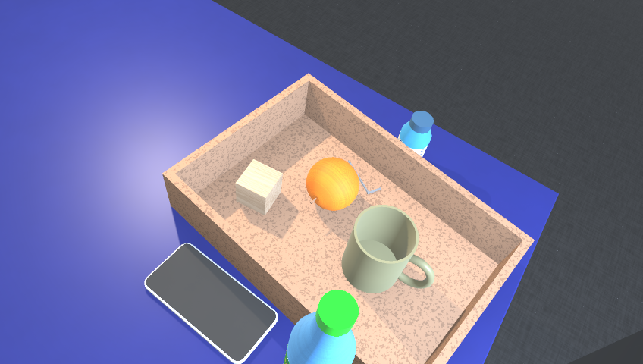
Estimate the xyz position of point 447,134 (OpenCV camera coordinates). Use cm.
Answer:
(20.2, -7.6, 77.6)

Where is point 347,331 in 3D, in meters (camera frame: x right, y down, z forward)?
(0.019, 0.111, 0.359)

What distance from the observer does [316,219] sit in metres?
0.657

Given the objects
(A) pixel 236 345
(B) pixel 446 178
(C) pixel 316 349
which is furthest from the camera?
(B) pixel 446 178

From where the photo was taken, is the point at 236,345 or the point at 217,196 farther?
the point at 217,196

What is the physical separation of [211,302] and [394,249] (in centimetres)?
23.8

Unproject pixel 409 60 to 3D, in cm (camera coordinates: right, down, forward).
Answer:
(33.9, -47.1, 187.7)

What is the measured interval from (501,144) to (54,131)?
56.01 inches

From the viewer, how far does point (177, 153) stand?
692mm

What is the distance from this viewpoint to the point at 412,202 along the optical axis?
0.692 meters

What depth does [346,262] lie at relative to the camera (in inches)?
23.51

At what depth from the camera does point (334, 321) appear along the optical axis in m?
0.349

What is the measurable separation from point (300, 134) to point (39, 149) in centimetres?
36.4

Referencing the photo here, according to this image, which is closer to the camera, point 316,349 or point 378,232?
point 316,349

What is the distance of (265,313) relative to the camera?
571 mm

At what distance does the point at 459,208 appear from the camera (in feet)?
2.099

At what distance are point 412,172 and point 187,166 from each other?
0.296 metres

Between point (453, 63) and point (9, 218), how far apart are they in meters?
1.657

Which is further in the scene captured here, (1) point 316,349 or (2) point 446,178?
(2) point 446,178

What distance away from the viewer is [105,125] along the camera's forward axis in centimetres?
70.4

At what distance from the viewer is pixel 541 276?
141.9 centimetres

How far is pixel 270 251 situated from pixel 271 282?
8.5 centimetres

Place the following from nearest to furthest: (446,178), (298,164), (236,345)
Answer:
(236,345)
(446,178)
(298,164)
